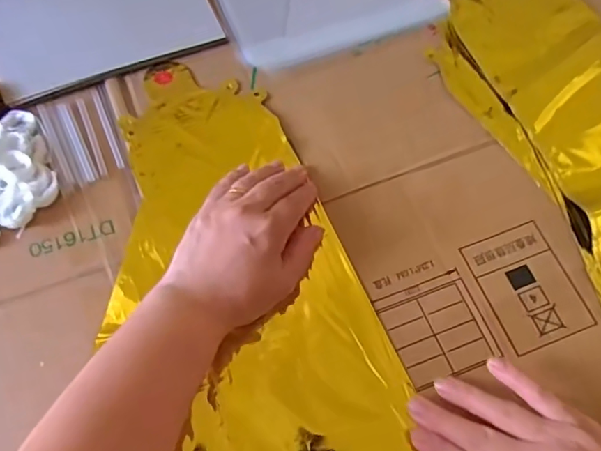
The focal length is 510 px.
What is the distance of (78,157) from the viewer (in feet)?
1.39

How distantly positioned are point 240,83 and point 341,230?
16.4 centimetres

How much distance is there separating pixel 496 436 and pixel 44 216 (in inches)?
14.16

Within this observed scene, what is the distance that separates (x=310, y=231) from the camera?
39.0cm

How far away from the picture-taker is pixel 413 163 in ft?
1.40

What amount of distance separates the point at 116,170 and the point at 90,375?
0.666ft

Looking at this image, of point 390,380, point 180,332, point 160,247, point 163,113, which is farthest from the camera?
point 163,113

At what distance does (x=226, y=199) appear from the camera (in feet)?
1.21

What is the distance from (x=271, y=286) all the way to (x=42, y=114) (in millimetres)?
255

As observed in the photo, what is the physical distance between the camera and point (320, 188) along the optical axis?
1.366 feet

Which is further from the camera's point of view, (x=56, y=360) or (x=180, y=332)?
(x=56, y=360)

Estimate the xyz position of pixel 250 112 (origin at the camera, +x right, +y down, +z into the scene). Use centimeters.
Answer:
(-4.3, -9.2, 44.9)

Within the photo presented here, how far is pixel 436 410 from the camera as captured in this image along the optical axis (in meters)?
0.32

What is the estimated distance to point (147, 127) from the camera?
43.9 centimetres

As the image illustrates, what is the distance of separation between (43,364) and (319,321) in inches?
7.67

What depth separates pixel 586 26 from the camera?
505mm

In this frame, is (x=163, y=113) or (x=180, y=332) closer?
(x=180, y=332)

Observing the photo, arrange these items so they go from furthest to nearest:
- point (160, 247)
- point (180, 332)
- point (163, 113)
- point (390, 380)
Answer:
1. point (163, 113)
2. point (160, 247)
3. point (390, 380)
4. point (180, 332)

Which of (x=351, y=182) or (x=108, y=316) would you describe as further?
(x=351, y=182)

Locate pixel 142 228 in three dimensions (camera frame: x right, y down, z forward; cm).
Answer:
(-12.2, 0.4, 39.5)

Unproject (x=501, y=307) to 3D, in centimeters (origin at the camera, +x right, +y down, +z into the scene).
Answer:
(14.6, 6.1, 36.9)

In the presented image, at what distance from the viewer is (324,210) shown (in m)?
0.41

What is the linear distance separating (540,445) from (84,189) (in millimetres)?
371
